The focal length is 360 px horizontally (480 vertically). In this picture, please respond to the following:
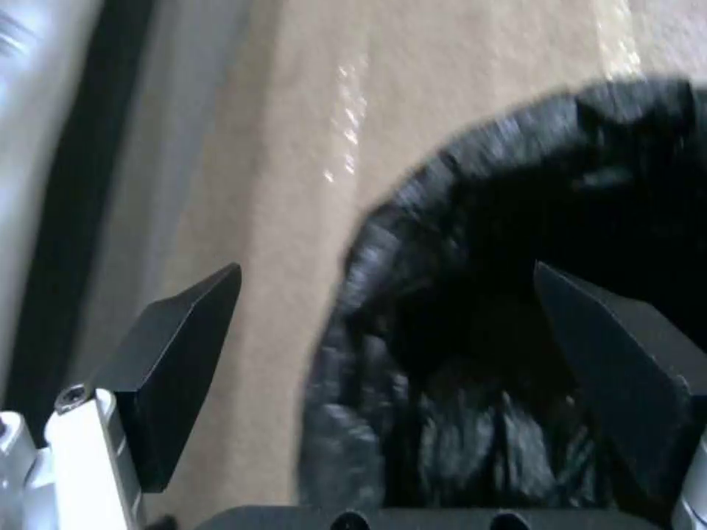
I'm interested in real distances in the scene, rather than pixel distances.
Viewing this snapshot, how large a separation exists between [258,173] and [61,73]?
267 millimetres

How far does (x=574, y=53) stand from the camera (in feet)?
1.54

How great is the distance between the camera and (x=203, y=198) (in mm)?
514

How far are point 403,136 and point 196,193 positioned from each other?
0.30 meters

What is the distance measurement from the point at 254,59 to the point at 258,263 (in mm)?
261

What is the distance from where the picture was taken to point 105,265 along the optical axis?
41.8 cm

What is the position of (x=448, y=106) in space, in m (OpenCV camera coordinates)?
(0.124, -0.164, 0.482)

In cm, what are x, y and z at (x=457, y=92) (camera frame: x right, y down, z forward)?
(13.7, -17.9, 48.5)

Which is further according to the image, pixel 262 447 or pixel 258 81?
pixel 258 81

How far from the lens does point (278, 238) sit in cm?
48.0

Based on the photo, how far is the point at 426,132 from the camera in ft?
1.57

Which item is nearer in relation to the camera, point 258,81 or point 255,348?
point 255,348

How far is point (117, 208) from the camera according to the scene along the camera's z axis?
41.4 cm

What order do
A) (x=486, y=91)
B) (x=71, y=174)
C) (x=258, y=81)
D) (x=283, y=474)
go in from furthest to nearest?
(x=258, y=81), (x=486, y=91), (x=283, y=474), (x=71, y=174)

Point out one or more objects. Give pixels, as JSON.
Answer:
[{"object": "black liner", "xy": [515, 294]}]

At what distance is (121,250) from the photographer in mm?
431

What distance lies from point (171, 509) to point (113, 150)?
301 mm

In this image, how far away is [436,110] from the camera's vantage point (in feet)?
1.59
